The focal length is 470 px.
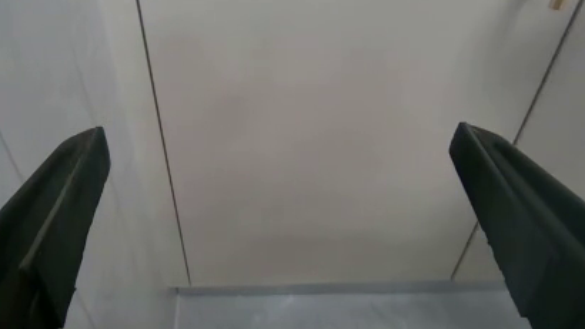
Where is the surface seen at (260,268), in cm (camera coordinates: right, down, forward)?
(-4.8, 15.1, 67.3)

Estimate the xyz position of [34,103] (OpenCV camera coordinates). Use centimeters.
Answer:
(-14.5, -3.5, 24.7)

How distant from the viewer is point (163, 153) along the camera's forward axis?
1.631ft

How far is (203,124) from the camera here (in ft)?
1.55

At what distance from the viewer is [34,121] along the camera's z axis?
0.25m

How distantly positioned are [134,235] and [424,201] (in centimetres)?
35.2

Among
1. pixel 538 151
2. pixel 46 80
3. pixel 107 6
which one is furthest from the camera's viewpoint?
pixel 538 151

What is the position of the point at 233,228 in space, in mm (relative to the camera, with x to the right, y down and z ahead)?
(-78, 84, 602)

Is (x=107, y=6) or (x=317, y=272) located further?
(x=317, y=272)

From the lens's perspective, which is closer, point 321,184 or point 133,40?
point 133,40

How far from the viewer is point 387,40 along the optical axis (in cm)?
43.2

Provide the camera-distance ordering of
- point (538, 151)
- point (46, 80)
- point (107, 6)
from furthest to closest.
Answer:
point (538, 151), point (107, 6), point (46, 80)

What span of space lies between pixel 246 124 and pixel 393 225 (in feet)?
0.86

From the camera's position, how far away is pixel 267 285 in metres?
0.70

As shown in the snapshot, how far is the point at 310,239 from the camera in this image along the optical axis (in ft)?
2.08

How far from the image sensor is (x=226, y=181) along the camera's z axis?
1.762 ft

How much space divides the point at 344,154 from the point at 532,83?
20.0cm

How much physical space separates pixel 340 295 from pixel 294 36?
49.7 centimetres

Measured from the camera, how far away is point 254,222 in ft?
1.96

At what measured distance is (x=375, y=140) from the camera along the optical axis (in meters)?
0.52

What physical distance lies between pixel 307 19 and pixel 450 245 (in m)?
0.41

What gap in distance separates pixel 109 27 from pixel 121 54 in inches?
1.10
